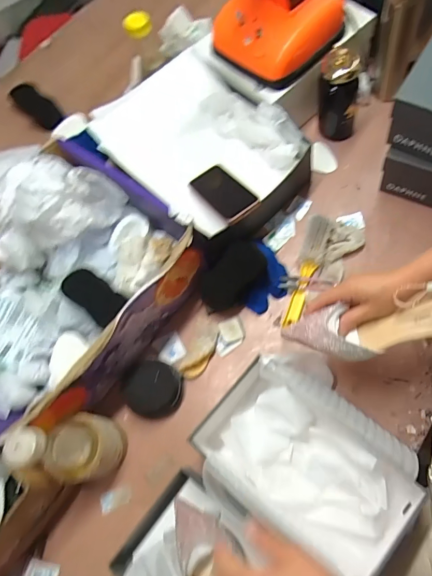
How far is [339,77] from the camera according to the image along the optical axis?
66.1 centimetres

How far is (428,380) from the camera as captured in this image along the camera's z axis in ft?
1.793

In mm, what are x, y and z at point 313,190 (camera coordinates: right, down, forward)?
(201, -185, 742)

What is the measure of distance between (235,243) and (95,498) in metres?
0.458

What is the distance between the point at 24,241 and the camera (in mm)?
691

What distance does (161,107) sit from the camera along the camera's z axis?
29.84 inches

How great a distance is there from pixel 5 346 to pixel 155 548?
1.336 ft

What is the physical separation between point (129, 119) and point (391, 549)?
804mm

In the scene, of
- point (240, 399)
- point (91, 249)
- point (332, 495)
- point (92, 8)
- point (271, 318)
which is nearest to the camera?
point (332, 495)

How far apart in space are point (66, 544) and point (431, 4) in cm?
115.8

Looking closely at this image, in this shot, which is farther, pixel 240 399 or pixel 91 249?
pixel 91 249

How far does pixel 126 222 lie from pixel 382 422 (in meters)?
0.535

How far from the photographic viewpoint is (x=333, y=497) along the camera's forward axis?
0.494m

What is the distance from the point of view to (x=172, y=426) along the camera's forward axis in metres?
0.640

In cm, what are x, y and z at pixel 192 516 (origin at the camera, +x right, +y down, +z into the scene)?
(-2.6, 33.7, 54.7)

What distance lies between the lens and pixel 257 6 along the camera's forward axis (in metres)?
0.676

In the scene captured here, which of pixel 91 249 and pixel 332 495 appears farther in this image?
pixel 91 249

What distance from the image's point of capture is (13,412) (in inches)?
24.83

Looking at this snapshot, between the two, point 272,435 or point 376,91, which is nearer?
point 272,435

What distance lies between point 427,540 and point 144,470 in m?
0.432

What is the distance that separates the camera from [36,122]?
987mm

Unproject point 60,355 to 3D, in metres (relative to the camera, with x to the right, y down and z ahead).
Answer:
(-0.234, 0.116, 0.670)

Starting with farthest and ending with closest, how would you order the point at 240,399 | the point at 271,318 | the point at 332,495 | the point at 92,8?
the point at 92,8 → the point at 271,318 → the point at 240,399 → the point at 332,495
